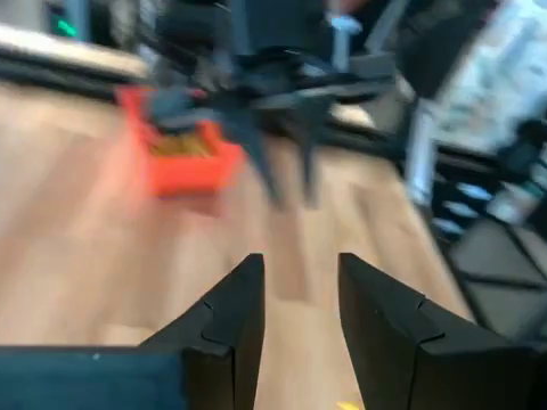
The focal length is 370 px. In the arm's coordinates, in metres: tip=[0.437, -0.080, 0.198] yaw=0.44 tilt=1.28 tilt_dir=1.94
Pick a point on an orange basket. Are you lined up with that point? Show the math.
Orange basket: pixel (180, 175)
Going straight down, the gripper lands: below the image
Error right in the image ≈ -0.074 m
Error up in the image ≈ 0.274 m
Image right, in the arm's axes = (cos(yaw), sin(yaw)) = (cos(0.44), sin(0.44)) = (0.905, 0.426)
Image up, in the arm's axes = (-sin(yaw), cos(yaw)) = (-0.426, 0.905)
Move = error right · image right + error up · image up = -0.074 · (0.905, 0.426) + 0.274 · (-0.426, 0.905) = (-0.184, 0.216) m
Goal = tip + move = (0.437, -0.080) + (-0.184, 0.216) = (0.253, 0.136) m
Distance to move = √((-0.184)² + 0.216²) = 0.284 m
Lined up (within 0.02 m)? 0.284 ≥ 0.02, so no
